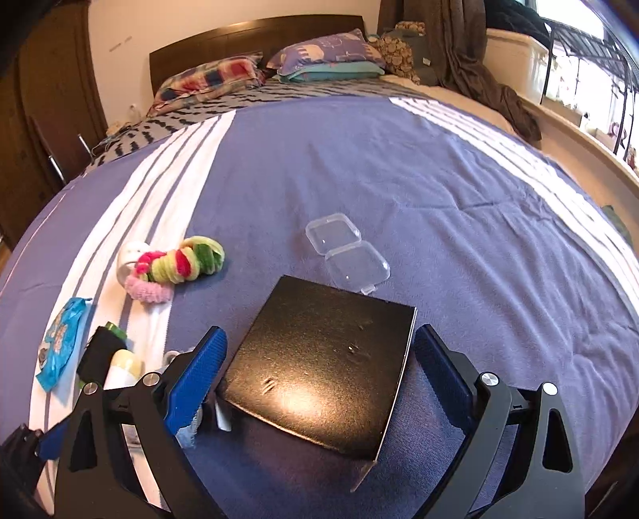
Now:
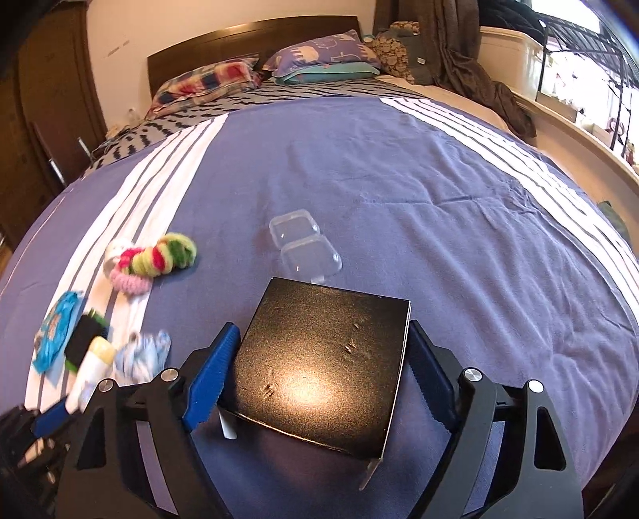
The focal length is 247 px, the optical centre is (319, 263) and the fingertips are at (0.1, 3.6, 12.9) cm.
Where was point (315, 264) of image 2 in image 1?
[363, 271]
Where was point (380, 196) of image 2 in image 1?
[411, 201]
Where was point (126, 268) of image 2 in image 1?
[144, 274]
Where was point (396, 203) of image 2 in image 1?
[426, 207]
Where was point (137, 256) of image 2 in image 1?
[157, 261]
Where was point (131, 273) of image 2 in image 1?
[151, 280]
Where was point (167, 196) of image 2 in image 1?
[181, 195]
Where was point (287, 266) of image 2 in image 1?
[334, 274]
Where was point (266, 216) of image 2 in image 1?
[299, 219]
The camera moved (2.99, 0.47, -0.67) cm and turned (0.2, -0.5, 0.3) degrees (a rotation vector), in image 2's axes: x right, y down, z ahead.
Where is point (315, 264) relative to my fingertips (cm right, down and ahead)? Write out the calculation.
In image 1: (363, 271)
Lens distortion: small
Corrected for the turn = (363, 271) rotated by (-0.2, 0.5, -0.3) degrees = (365, 272)
Disparity in x = 365 - 315 = 50 px
Pixels from centre = 365 - 319 = 46 px
Depth = (focal length * move right - pixels from centre * move ahead) / disparity = (247 * 2.99 - 46 * (-0.67)) / 50 = (738.53 - (-30.82)) / 50 = 769.35 / 50 = 15.4 cm
Right of the camera = (x - centre x) * depth / focal length = (315 - 319) * 15.4 / 247 = -0.2 cm
Down from the camera = (y - centre y) * depth / focal length = (264 - 263) * 15.4 / 247 = 0.1 cm
Offset = (right, down, depth) - fingertips = (-0.2, 0.1, 15.4) - (0.1, 3.6, 12.9) = (-0.3, -3.5, 2.5) cm
If I closed now, would that point be between the fingertips? no
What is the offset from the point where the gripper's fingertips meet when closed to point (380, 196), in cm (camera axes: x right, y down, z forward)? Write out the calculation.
In image 1: (411, 201)
Lens distortion: too large to triangulate
Estimated depth ~ 22.2 cm
Right of the camera ~ 5.8 cm
Down from the camera ~ -6.3 cm
Offset = (right, down, depth) - fingertips = (5.8, -6.3, 22.2) - (0.1, 3.6, 12.9) = (5.7, -9.9, 9.3) cm
If I closed now, would that point be between the fingertips? no
